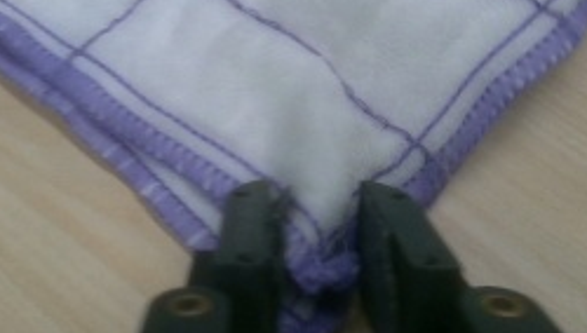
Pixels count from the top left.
Seen from the camera, of the spot at pixel x=287, y=209 and the cloth at x=240, y=15 the further one is the cloth at x=240, y=15.
Measured from the camera, the spot at pixel x=477, y=214 is 11.6 cm away.
The z-distance from the camera to the spot at pixel x=365, y=12 is 12.7 cm.
The distance between the lens and the spot at pixel x=308, y=92 is 11.0 cm.
